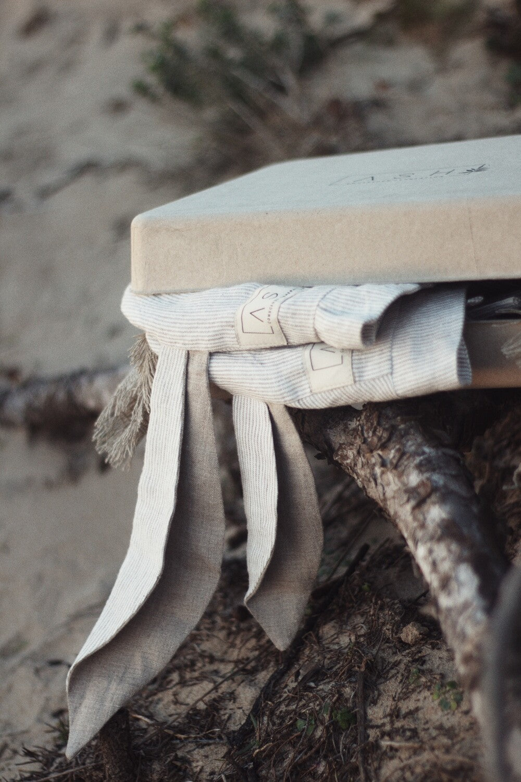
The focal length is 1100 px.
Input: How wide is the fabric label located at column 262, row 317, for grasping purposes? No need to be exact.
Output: 3 centimeters
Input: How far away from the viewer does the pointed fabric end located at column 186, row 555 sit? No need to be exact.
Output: 69 centimeters
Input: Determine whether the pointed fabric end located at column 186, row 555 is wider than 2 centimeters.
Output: yes
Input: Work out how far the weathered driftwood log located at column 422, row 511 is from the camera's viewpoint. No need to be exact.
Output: 60 centimeters
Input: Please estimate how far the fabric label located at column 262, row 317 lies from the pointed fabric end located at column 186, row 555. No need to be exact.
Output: 16 centimeters
